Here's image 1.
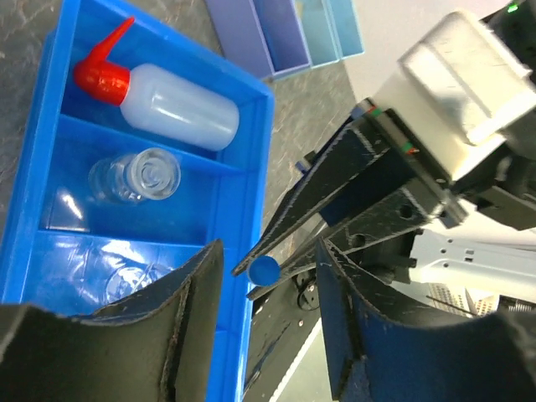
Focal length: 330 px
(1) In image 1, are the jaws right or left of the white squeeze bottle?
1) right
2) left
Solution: 1)
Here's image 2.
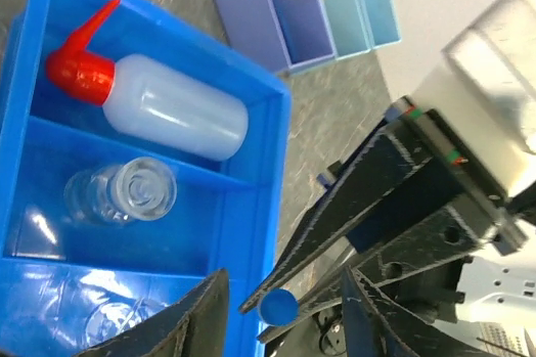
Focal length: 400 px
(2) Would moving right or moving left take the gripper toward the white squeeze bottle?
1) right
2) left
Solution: 2)
